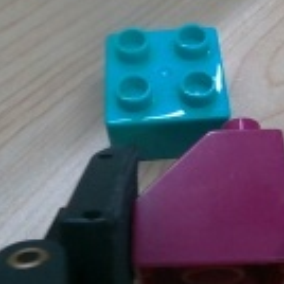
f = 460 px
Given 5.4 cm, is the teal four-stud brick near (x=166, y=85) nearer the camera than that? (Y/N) N.
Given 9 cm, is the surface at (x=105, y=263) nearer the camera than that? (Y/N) Y.
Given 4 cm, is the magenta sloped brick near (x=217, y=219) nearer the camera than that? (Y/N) N.
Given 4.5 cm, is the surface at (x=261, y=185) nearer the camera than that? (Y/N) N.
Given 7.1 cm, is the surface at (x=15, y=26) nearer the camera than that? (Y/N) N.
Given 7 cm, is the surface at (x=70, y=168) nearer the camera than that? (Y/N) N.
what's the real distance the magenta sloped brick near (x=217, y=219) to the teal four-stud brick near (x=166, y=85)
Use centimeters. 5.1
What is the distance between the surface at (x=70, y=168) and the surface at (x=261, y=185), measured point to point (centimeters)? 6.5
